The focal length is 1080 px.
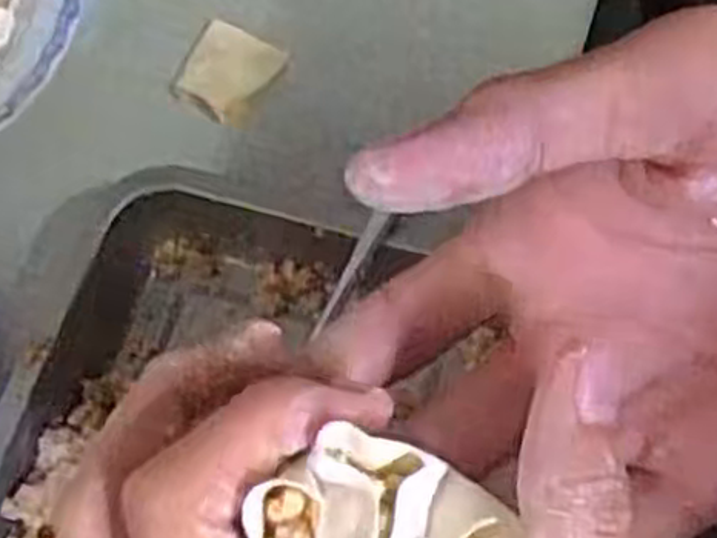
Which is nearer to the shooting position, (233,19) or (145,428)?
(145,428)

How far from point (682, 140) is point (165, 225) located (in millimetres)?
356

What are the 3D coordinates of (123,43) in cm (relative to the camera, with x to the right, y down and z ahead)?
(-11.9, -11.4, 55.8)

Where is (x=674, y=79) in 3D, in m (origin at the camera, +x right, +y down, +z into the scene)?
(0.055, -0.033, 0.188)

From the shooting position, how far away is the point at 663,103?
19.0 cm

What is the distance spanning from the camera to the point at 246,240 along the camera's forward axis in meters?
0.513

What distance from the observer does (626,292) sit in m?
0.221

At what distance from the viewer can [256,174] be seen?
53.2cm

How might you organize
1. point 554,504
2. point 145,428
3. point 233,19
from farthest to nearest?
point 233,19 → point 145,428 → point 554,504

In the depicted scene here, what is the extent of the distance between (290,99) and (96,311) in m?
0.145

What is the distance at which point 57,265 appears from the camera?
1.743 ft

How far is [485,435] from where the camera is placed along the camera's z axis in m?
0.221

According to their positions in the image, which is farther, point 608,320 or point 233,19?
point 233,19

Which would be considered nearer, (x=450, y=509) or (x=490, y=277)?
(x=450, y=509)

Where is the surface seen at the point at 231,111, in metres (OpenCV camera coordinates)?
(-0.064, -0.079, 0.551)

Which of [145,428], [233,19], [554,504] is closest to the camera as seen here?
[554,504]

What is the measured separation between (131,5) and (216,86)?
0.213ft

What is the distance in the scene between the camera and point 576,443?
0.184 metres

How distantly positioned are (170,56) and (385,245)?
0.564 feet

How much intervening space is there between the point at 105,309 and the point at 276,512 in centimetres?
33.0

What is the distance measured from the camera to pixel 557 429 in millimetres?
185

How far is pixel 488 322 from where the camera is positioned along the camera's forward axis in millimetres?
228
